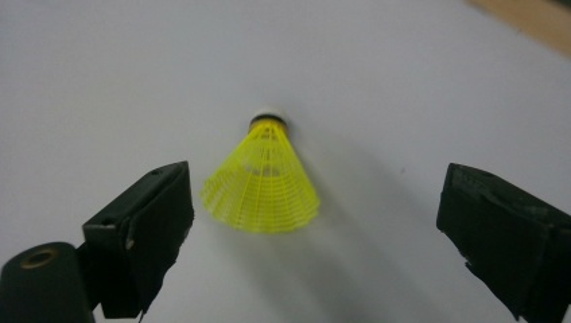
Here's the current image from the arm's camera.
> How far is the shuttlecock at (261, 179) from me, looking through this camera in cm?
19.1 centimeters
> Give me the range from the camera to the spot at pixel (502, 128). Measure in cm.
21.3 centimeters
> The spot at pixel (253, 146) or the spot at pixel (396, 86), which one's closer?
the spot at pixel (253, 146)
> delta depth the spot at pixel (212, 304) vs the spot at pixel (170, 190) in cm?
8.9 centimeters
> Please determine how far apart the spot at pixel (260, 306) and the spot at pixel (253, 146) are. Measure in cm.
9.5 centimeters
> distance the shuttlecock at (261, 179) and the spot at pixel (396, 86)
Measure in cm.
13.1 centimeters
